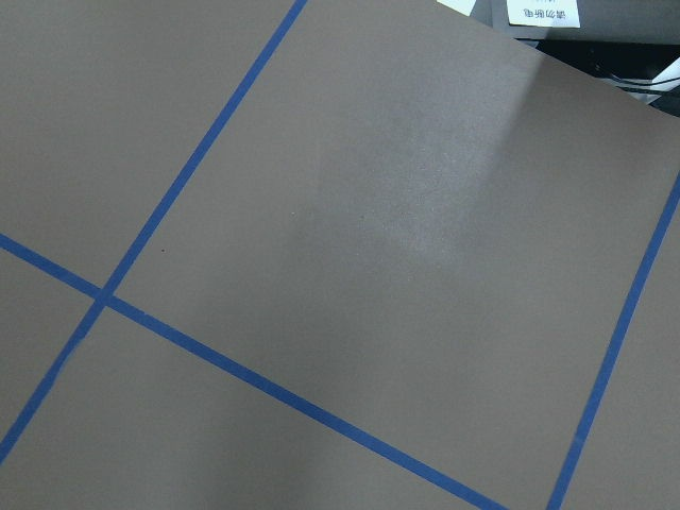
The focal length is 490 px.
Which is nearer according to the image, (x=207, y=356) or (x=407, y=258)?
(x=207, y=356)

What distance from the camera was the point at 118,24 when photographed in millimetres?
466

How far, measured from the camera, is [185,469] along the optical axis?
1.256 ft

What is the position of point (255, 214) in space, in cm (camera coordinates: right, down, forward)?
(-7.5, -3.5, 43.2)

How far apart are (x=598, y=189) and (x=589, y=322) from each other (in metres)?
0.125

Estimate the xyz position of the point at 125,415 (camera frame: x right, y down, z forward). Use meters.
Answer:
(-0.170, 0.129, 0.389)

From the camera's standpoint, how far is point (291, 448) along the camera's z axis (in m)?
0.391

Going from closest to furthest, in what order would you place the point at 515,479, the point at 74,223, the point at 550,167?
the point at 515,479, the point at 74,223, the point at 550,167

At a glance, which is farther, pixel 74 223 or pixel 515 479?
pixel 74 223

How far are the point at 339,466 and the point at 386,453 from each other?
39mm

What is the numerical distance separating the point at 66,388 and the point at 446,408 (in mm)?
308

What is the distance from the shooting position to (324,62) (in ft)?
1.543

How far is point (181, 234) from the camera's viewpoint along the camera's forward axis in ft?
1.391

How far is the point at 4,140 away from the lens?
433 mm

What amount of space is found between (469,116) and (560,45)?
0.572 feet

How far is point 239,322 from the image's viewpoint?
0.410 meters

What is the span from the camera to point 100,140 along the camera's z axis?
1.438 ft

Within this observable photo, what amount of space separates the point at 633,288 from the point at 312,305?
11.26 inches

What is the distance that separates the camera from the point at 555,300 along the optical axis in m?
0.430

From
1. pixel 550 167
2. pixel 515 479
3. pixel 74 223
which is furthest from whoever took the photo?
pixel 550 167

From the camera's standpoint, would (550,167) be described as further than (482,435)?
Yes

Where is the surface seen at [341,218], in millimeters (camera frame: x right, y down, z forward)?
(1, -31, 436)

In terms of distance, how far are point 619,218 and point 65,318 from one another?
494 mm
